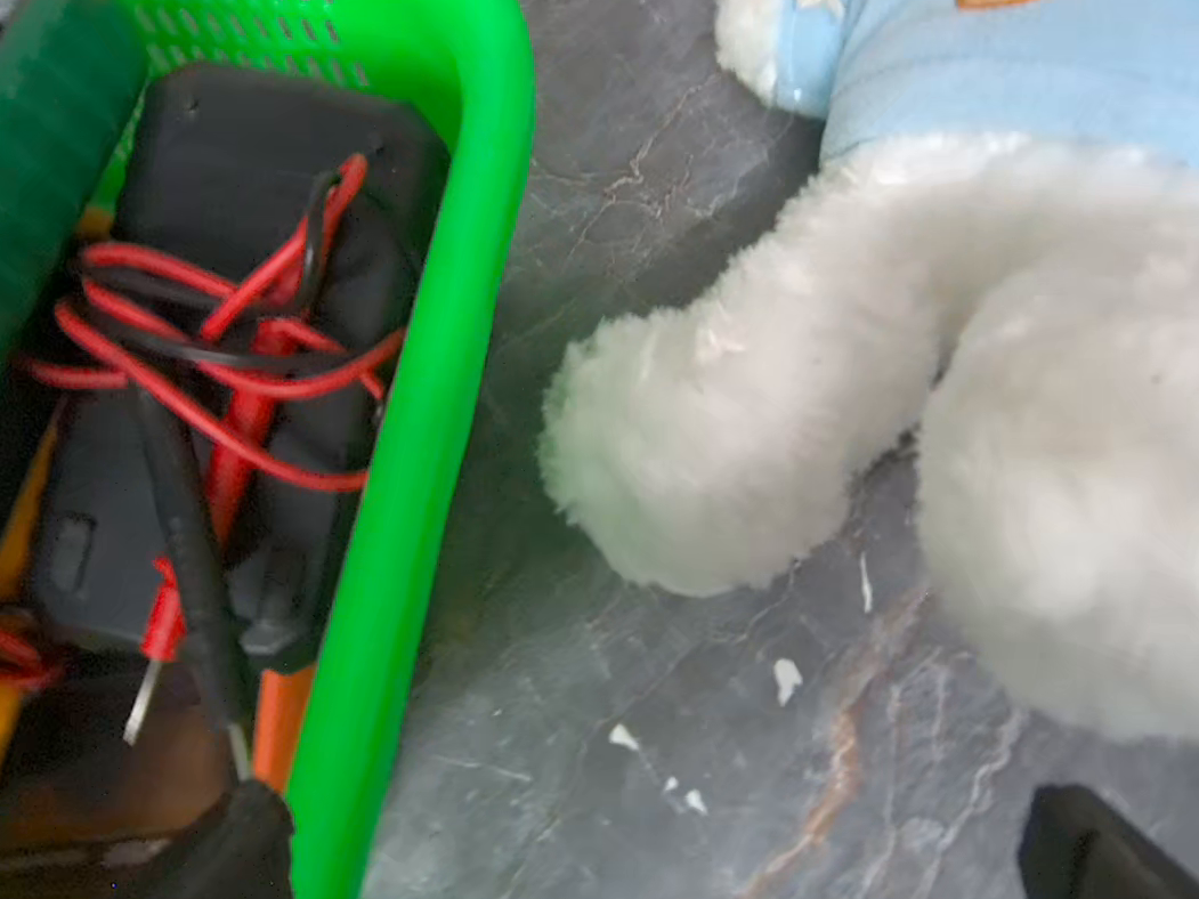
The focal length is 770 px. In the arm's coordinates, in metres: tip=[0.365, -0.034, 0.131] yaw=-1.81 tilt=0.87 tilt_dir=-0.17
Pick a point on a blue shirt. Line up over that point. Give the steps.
Blue shirt: at (1090, 71)
Spot straight below the gripper: (713, 773)
Error right in the image ≈ 0.088 m
Error up in the image ≈ 0.136 m
Image right, in the arm's axes = (cos(yaw), sin(yaw)) = (cos(-1.81), sin(-1.81)) = (-0.237, -0.972)
Image up, in the arm's axes = (-sin(yaw), cos(yaw)) = (0.972, -0.237)
Move = error right × image right + error up × image up = 0.088 × (-0.237, -0.972) + 0.136 × (0.972, -0.237) = (0.111, -0.118) m
New position = tip + move = (0.365, -0.034) + (0.111, -0.118) = (0.476, -0.152) m
Distance to move = √(0.111² + (-0.118)²) = 0.162 m
Lined up already (within 0.02 m)? 0.162 ≥ 0.02, so no
